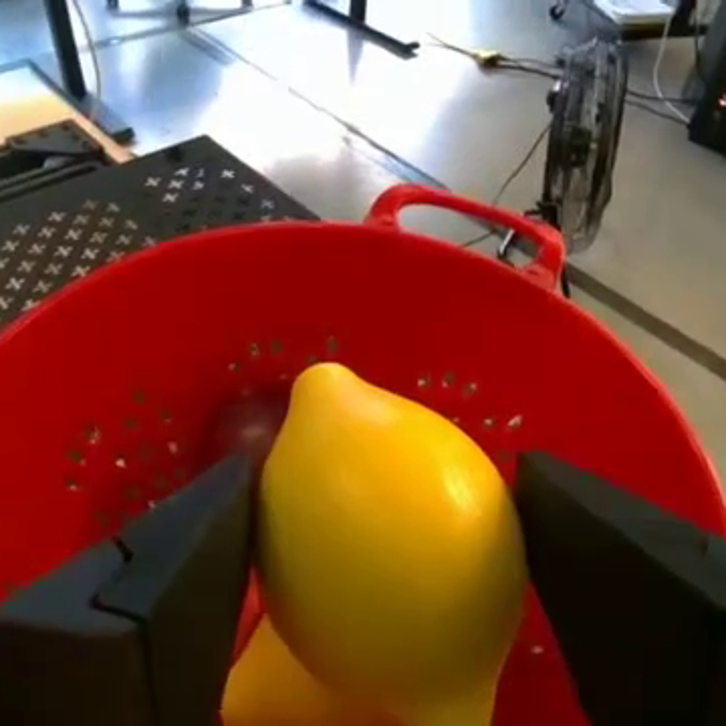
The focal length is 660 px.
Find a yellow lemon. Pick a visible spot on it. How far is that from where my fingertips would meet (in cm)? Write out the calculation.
Where the fingertips would meet: pixel (397, 475), depth ≈ 10.9 cm
Yellow lemon: pixel (382, 529), depth ≈ 9.0 cm
Ahead = object depth - fingertip depth = 9.0 - 10.9 = -1.9 cm
Right of the fingertips ≈ -0.4 cm
Down from the fingertips ≈ 0.4 cm
Total distance = √(ahead² + right² + down²) = √((-1.9)² + (-0.4)² + 0.4²) = 2.0 cm
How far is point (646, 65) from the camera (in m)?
2.808
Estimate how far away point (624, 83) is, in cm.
168.9
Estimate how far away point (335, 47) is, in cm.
276.7
